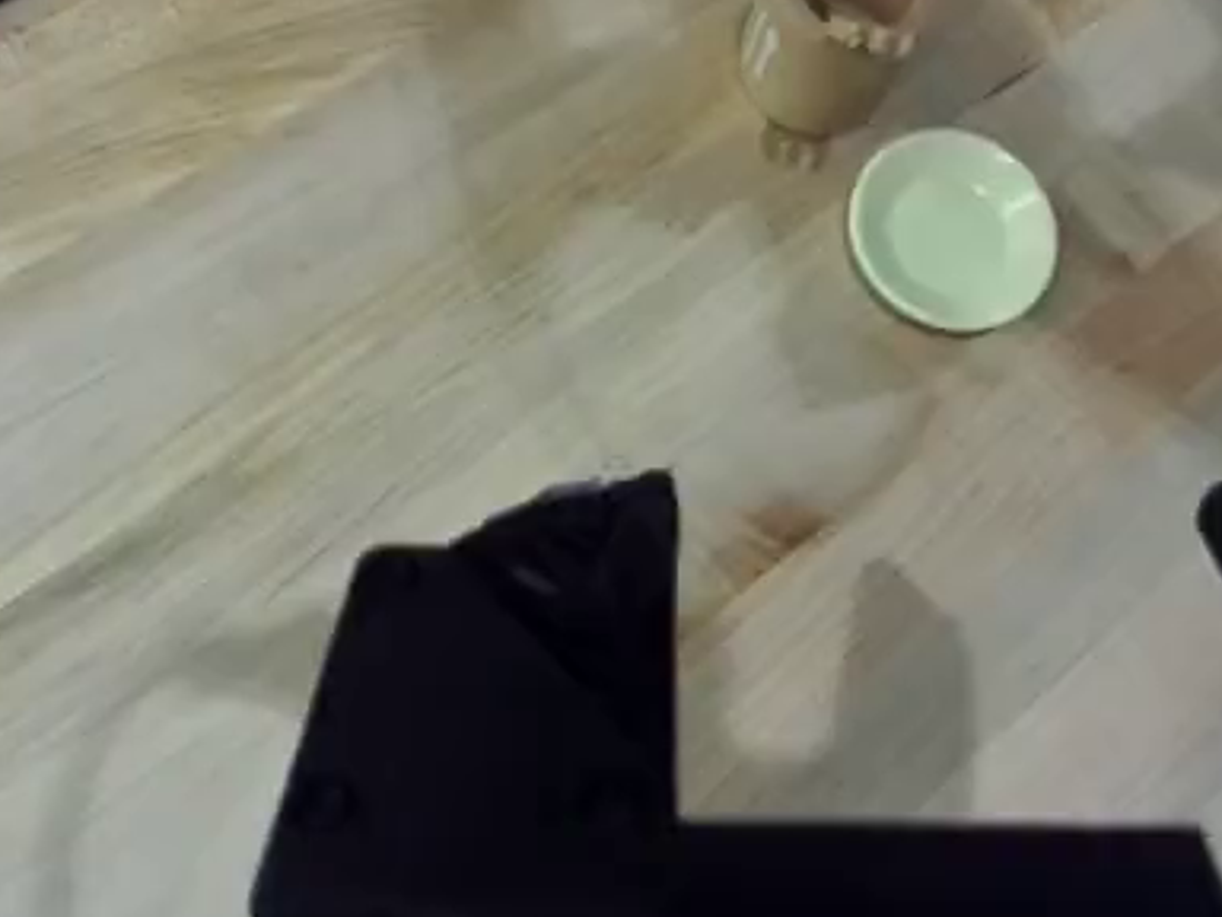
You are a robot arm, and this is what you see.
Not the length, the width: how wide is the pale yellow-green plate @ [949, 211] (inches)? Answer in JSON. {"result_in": 3.1}
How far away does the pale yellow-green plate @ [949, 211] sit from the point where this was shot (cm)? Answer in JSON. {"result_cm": 43.4}
